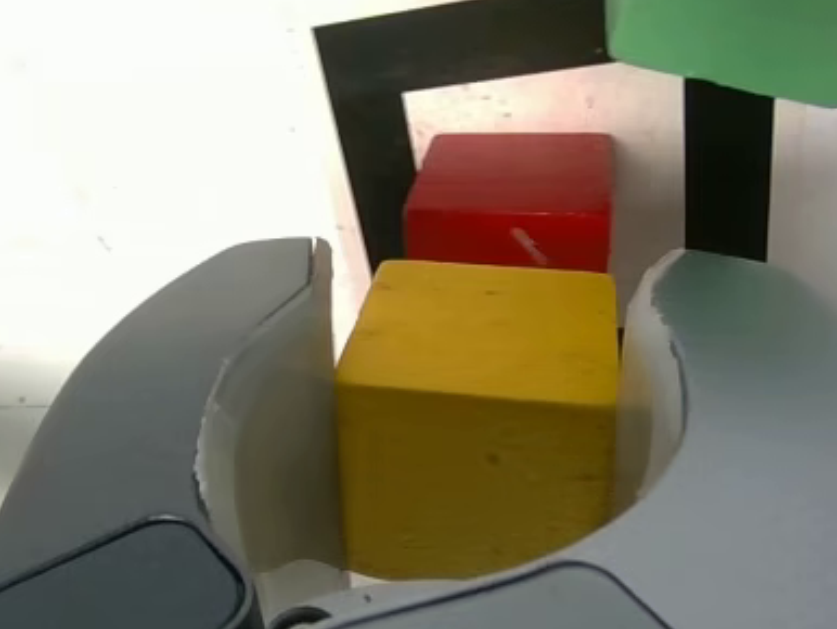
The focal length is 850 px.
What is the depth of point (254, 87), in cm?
20.7
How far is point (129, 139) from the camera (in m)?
0.223
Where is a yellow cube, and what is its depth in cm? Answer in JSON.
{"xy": [475, 369], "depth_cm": 11.7}
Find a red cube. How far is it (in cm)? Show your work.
Pixel: (514, 200)
Edges: (409, 195), (611, 204)
Span in the image = sqrt((611 - 409)^2 + (204 - 195)^2) = 202 px
Actual span ≈ 4.0 cm
Distance = focal length * actual span / span in the image = 850 * 4.0 / 202 = 16.8 cm
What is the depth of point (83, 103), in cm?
22.1
